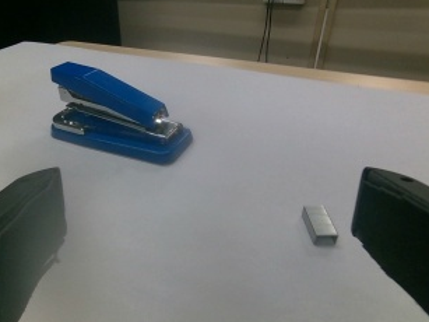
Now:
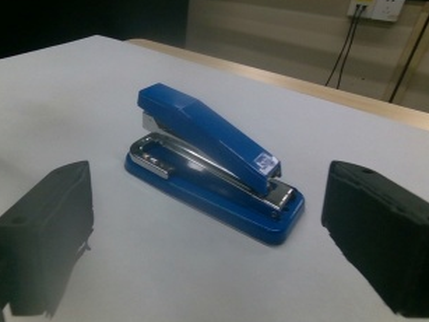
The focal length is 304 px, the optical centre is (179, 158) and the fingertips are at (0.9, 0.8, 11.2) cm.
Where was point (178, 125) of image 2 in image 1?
[84, 90]
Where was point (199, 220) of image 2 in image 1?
[110, 159]
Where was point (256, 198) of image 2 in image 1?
[149, 133]
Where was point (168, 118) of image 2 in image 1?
[77, 86]
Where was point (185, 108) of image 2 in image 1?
[87, 75]
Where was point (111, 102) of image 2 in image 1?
[39, 92]
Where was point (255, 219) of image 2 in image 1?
[148, 148]
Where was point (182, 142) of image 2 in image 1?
[91, 104]
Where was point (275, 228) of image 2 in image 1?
[164, 151]
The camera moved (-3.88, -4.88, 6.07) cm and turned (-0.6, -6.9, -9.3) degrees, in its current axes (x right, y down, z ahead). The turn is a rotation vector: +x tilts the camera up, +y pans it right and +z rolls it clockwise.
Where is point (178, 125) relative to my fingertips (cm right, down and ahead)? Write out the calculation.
Same point in image 1: (84, 90)
Lens distortion: small
Corrected for the turn = (84, 90) rotated by (0.6, 6.9, 9.3) degrees = (135, 77)
Shift in y = 77 - 125 = -48 px
Pixels from centre = 77 - 158 = -81 px
Depth = (focal length * move down - pixels from centre * move ahead) / shift = (304 * (-4.88) - (-81) * 6.07) / (-48) = (-1483.52 - (-491.67)) / (-48) = -991.85 / (-48) = 20.7 cm
Right of the camera = (x - centre x) * depth / focal length = (178 - 179) * 20.7 / 304 = -0.1 cm
Down from the camera = (y - centre y) * depth / focal length = (125 - 158) * 20.7 / 304 = -2.2 cm
Offset = (right, down, depth) - fingertips = (-0.1, -2.2, 20.7) - (0.9, 0.8, 11.2) = (-1.0, -3.0, 9.5) cm
Would closing now pinch that exact spot? no
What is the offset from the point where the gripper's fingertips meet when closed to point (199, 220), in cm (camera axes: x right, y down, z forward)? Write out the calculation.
Same point in image 1: (110, 159)
Lens distortion: small
Corrected for the turn = (110, 159) rotated by (0.6, 6.9, 9.3) degrees = (148, 148)
Shift in y = 148 - 220 = -72 px
Pixels from centre = 148 - 158 = -10 px
Depth = (focal length * move down - pixels from centre * move ahead) / shift = (304 * (-4.88) - (-10) * 6.07) / (-72) = (-1483.52 - (-60.7)) / (-72) = -1422.82 / (-72) = 19.8 cm
Right of the camera = (x - centre x) * depth / focal length = (199 - 179) * 19.8 / 304 = 1.3 cm
Down from the camera = (y - centre y) * depth / focal length = (220 - 158) * 19.8 / 304 = 4.0 cm
Offset = (right, down, depth) - fingertips = (1.3, 4.0, 19.8) - (0.9, 0.8, 11.2) = (0.4, 3.2, 8.6) cm
Would closing now pinch that exact spot? no
